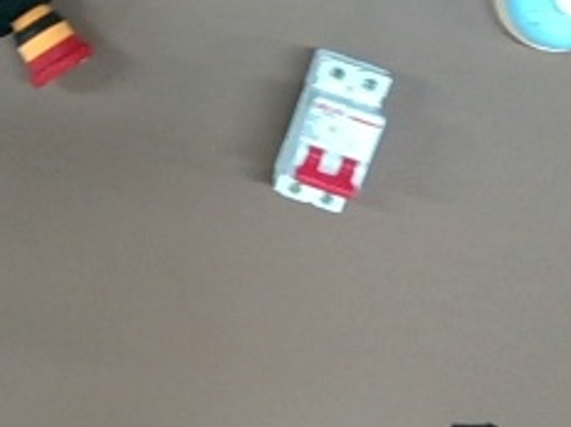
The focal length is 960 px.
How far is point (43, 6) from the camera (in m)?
0.501
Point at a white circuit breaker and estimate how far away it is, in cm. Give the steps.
Position in the image: (337, 124)
Endpoints: (294, 118), (378, 147)
Size in the image = √((378 − 294)² + (147 − 118)²) = 89 px
Actual size ≈ 4.4 cm
Depth = focal length × actual size / size in the image = 960 × 4.4 / 89 = 47.5 cm
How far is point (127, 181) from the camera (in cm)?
54.6
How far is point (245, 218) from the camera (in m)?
0.549
